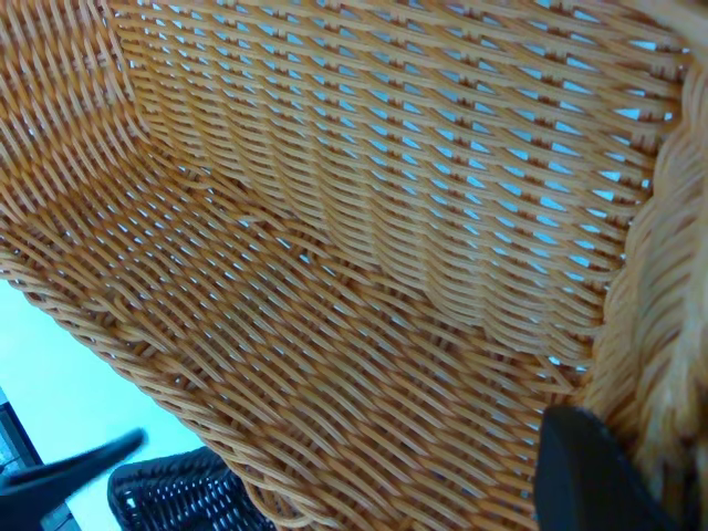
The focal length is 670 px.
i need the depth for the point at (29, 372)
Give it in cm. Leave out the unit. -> 76.7
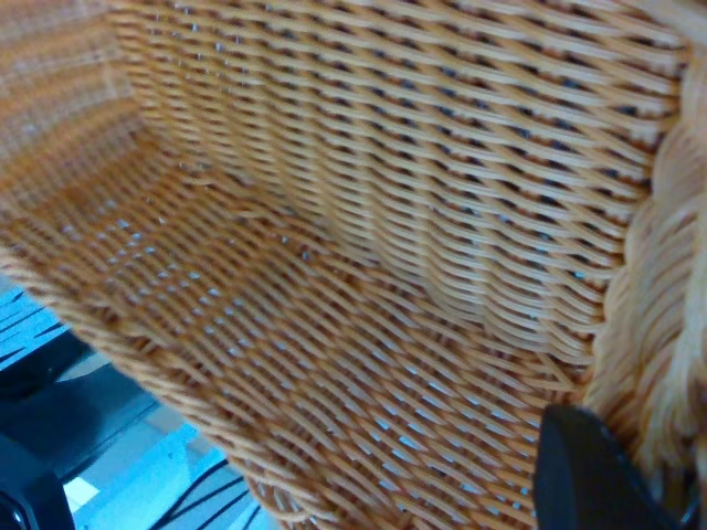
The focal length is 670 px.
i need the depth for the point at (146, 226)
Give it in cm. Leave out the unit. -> 31.6
